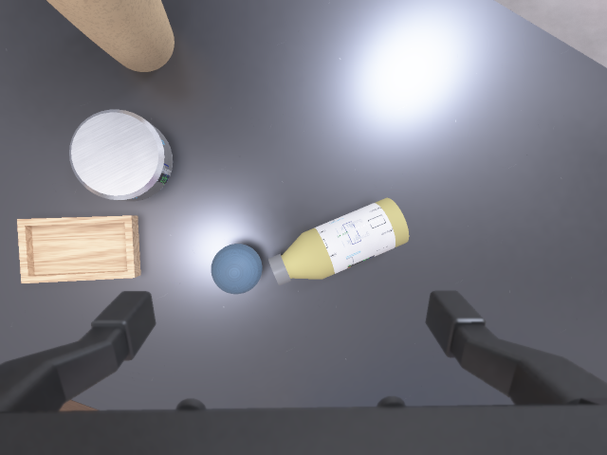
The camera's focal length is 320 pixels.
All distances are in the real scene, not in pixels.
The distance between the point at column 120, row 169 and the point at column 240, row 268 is 5.7 inches.
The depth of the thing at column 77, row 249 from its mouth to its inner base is 0.3 inches.
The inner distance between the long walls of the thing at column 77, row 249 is 1.9 inches.
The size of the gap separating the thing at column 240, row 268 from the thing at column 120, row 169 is 3.5 inches.
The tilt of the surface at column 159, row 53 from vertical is 5°.
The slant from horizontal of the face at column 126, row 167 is 0°.
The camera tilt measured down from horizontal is 84°.
